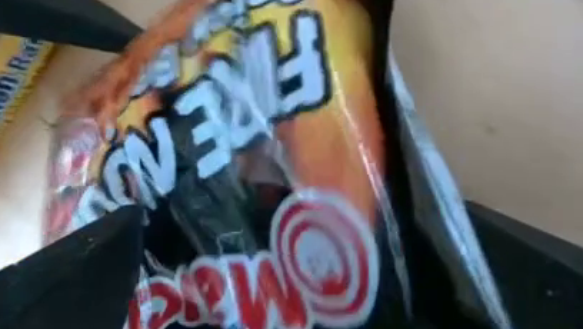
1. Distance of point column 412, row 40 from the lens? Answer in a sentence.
The camera is separated from point column 412, row 40 by 0.114 meters.
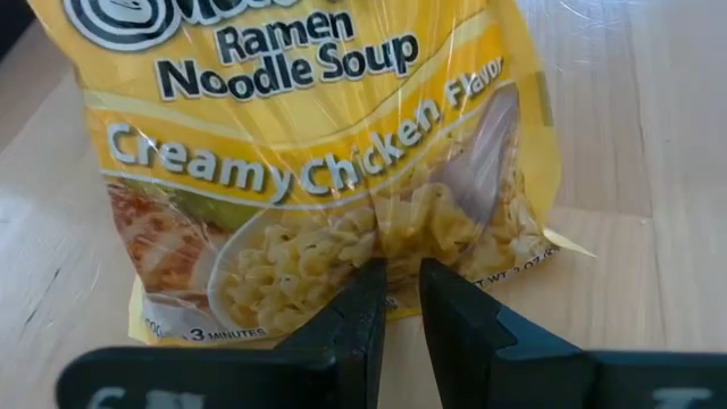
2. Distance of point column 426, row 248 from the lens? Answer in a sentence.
The camera is separated from point column 426, row 248 by 0.110 meters.
